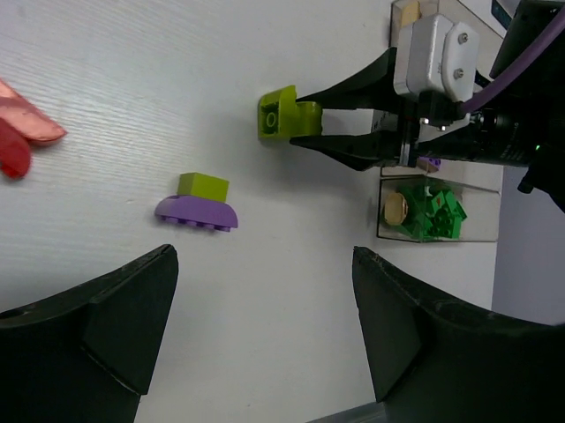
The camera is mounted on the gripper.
Prompt: Is the left half of the image free of the purple lego at pixel 189,211? Answer in JSON.
Response: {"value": "no"}

Prompt: If the green lego at pixel 285,118 were knocked directly away from the yellow-green brick at pixel 195,184, would it slide toward the left or right edge of the picture? Answer in JSON.
Response: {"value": "right"}

Prompt: Suppose someone mistakenly exchanged the positions of the green lego at pixel 285,118 and the purple lego at pixel 189,211. Would the green lego at pixel 285,118 end up on the left or right of the purple lego at pixel 189,211 from this camera's view? Answer in JSON.
Response: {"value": "left"}

Prompt: After turning the picture upside down, would the green lego at pixel 285,118 end up nearer the bottom edge than the purple lego at pixel 189,211? Answer in JSON.
Response: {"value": "yes"}

